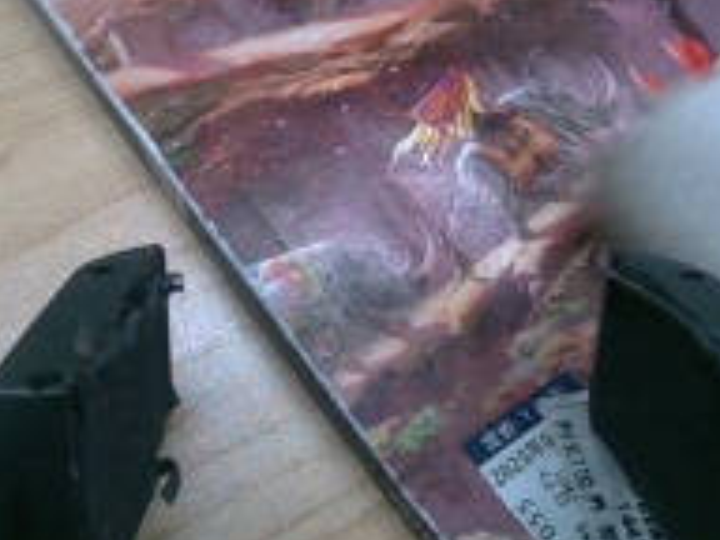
Input: Work out how far the reddish science-fiction cover at column 410, row 54 is from the camera's viewpoint. Measure in millimeters. Use a full sentence.
Output: From the look of it, the reddish science-fiction cover at column 410, row 54 is 140 mm from the camera.
Input: quick q: the spot at column 433, row 391 farther from cam than the spot at column 208, row 31?
Output: Nope.
Input: distance from camera to the spot at column 320, row 429 in millimeters? Use a full sentence.
Output: The picture puts the spot at column 320, row 429 at a depth of 107 mm.
Input: The spot at column 605, row 151 or the spot at column 579, row 455: which one is nearer the camera? Use a full sentence.
Output: Of the spot at column 605, row 151 and the spot at column 579, row 455, the shallower in depth is the spot at column 579, row 455.
Input: Please tell me the depth of the spot at column 140, row 534 as seen from the camera. Measure in millimeters. Use a full sentence.
Output: The distance between the lens and the spot at column 140, row 534 is 96 mm.
